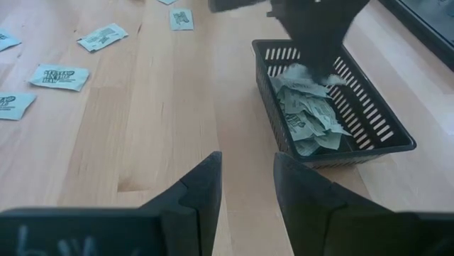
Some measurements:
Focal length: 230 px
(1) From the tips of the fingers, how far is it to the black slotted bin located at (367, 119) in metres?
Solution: 0.186
